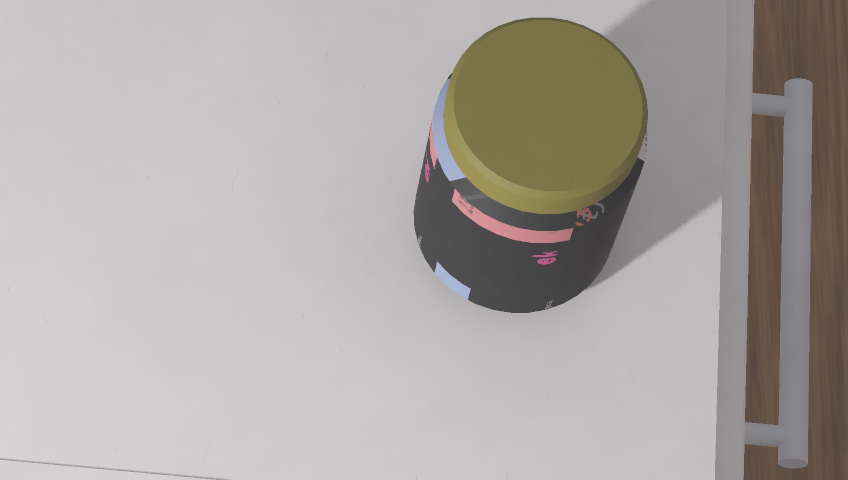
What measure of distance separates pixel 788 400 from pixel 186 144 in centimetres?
24.2

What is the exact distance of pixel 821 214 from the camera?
214.0cm

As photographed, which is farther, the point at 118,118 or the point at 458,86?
the point at 118,118

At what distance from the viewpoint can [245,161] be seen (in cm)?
97.6

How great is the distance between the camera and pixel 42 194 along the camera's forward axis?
37.97 inches

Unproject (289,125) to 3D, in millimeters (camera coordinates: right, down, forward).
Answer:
(-47, -40, 983)

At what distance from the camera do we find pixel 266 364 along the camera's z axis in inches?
37.29

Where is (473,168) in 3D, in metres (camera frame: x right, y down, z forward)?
(0.015, -0.022, 0.881)

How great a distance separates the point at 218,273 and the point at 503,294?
0.320 ft

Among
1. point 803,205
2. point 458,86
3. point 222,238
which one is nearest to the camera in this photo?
point 458,86

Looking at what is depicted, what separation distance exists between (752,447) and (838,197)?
21.6 cm

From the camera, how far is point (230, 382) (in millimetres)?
944

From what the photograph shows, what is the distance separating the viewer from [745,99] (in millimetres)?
1016

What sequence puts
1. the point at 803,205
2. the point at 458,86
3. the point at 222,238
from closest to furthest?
the point at 458,86, the point at 222,238, the point at 803,205

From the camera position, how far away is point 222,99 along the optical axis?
98.5 cm

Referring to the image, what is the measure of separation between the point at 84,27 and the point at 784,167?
274 mm

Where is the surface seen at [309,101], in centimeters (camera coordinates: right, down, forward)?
(-4.0, -4.8, 98.7)

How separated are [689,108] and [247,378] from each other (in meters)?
0.187

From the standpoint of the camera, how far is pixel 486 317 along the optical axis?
961 millimetres

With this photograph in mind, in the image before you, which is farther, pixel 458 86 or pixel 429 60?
pixel 429 60

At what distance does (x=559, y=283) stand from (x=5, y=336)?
0.185m

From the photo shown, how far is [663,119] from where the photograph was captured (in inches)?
39.26
